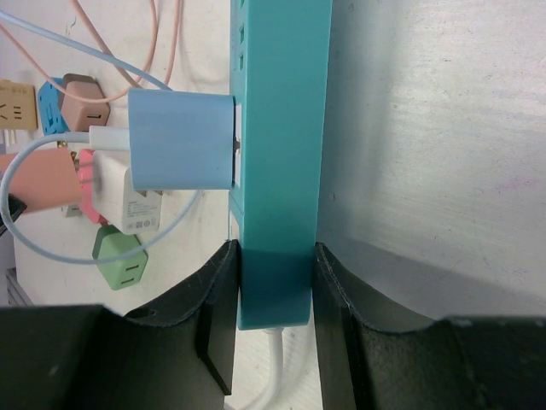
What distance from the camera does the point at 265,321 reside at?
142 mm

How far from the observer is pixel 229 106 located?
14.0 centimetres

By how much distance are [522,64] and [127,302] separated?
0.348 m

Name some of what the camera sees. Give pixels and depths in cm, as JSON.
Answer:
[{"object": "light-blue charger", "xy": [181, 141], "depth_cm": 13.9}]

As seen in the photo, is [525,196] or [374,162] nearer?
[525,196]

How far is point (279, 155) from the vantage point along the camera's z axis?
12.6 cm

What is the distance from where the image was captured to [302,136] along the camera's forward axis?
0.126m

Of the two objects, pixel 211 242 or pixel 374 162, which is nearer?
pixel 374 162

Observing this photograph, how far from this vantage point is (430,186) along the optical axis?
13.5 cm

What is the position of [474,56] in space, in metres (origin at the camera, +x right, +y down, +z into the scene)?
(0.070, -0.055, 0.119)

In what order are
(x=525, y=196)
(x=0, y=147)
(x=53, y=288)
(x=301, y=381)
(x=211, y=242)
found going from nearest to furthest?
(x=525, y=196) < (x=301, y=381) < (x=211, y=242) < (x=53, y=288) < (x=0, y=147)

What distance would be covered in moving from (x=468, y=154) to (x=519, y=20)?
1.78 inches

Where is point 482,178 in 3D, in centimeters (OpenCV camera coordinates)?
(7.5, -1.2, 12.3)

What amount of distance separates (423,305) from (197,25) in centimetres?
20.8

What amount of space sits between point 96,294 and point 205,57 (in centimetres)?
30.2

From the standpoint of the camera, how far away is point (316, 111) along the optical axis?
12.4cm

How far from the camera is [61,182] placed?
9.22 inches

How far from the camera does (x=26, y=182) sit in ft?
0.733
